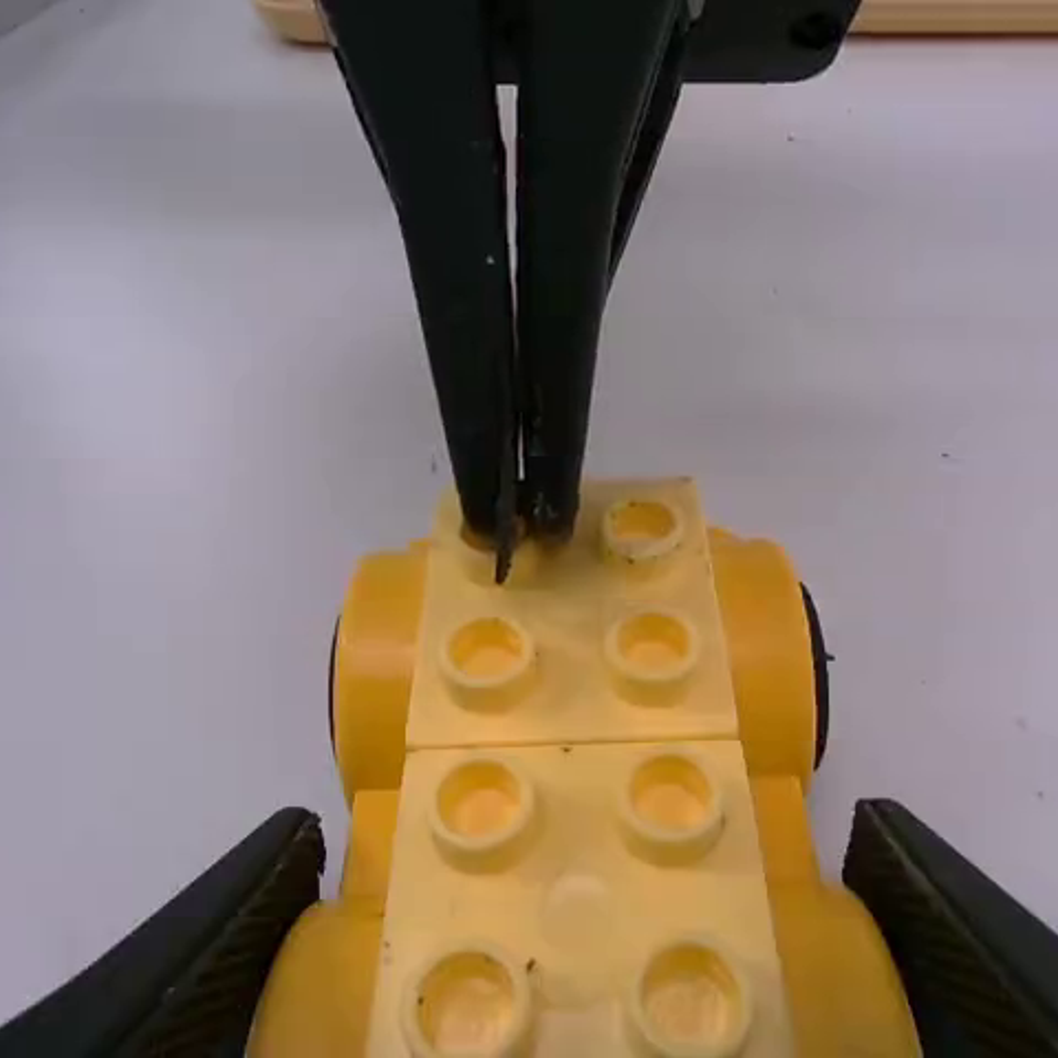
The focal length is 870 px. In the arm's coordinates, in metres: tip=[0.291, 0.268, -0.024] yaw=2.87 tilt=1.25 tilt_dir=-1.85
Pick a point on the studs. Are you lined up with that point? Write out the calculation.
Studs: at (653, 646)
Spot straight below the gripper: (599, 856)
Gap right in the picture ≈ 0.006 m
Gap up in the picture ≈ 0.013 m
Picture right, in the arm's axes = (cos(yaw), sin(yaw)) = (cos(2.87), sin(2.87)) = (-0.963, 0.268)
Picture up, in the arm's axes = (-sin(yaw), cos(yaw)) = (-0.268, -0.963)
Move = gap right × picture right + gap up × picture up = 0.006 × (-0.963, 0.268) + 0.013 × (-0.268, -0.963) = (-0.009, -0.011) m
Goal = tip + move = (0.291, 0.268) + (-0.009, -0.011) = (0.282, 0.257) m
Distance to move = √((-0.009)² + (-0.011)²) = 0.014 m
Lined up (within 0.02 m)? 0.014 < 0.02, so yes
